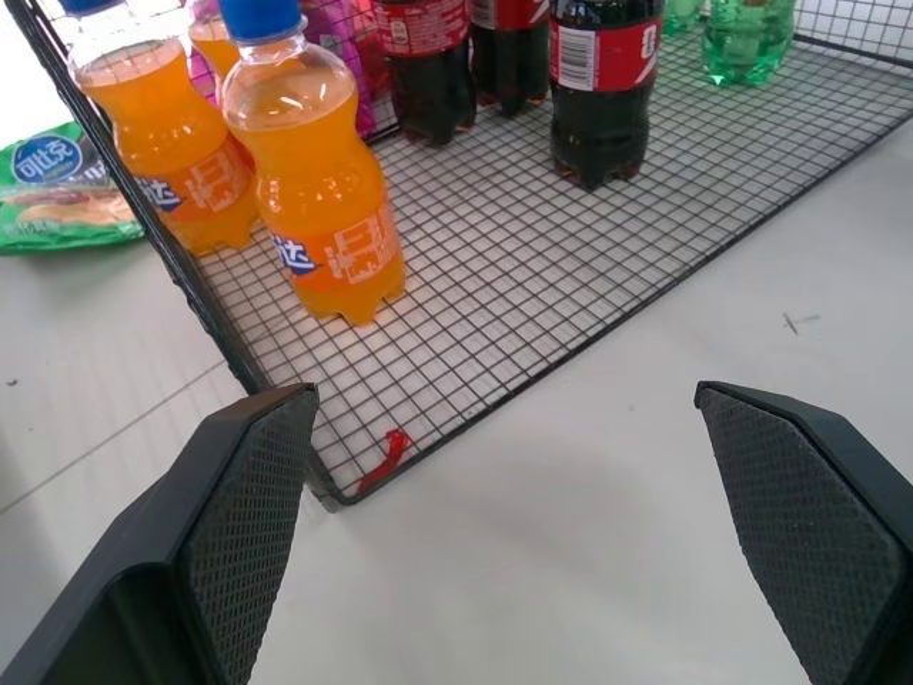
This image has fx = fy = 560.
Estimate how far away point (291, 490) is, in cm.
8.9
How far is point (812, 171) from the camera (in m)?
0.328
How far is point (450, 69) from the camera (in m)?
0.352
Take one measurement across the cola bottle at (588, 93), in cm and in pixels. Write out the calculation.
Actual size ≈ 5.2 cm
Opposite edges: (553, 92), (648, 95)
Size in pixels = √((648 - 553)² + (95 - 92)²) = 95 px
